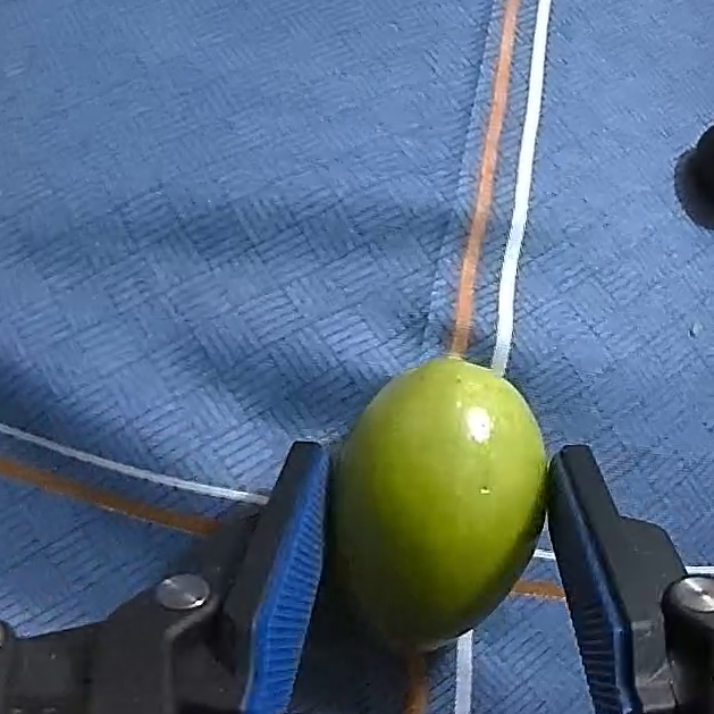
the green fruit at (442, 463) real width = 3.7 centimetres
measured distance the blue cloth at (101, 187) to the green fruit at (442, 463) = 9.7 centimetres
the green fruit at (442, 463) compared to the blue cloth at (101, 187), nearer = The green fruit
